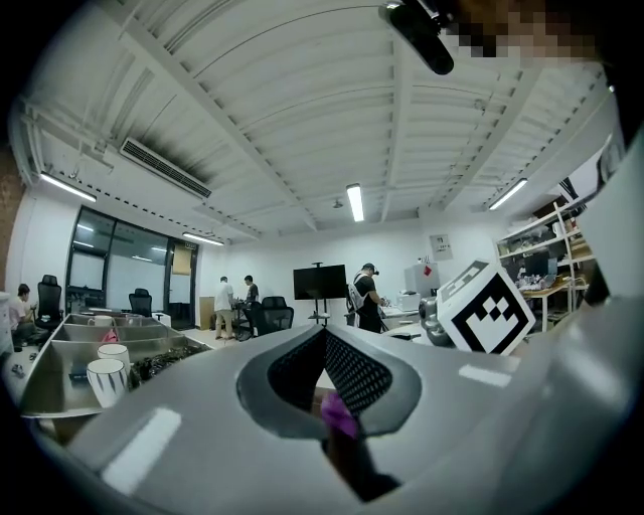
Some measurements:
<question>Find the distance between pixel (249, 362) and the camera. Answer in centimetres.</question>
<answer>6.0 cm.</answer>
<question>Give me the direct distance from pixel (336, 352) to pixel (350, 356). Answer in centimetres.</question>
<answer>1.4 cm.</answer>
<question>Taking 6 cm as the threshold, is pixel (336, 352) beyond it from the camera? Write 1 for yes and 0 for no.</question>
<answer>1</answer>
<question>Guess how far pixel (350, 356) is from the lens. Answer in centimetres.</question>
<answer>7.6 cm.</answer>
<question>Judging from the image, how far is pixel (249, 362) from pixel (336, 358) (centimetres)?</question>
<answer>5.5 cm.</answer>
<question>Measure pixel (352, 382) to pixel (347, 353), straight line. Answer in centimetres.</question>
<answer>1.9 cm.</answer>
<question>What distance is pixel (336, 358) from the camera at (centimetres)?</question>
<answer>8.6 cm.</answer>
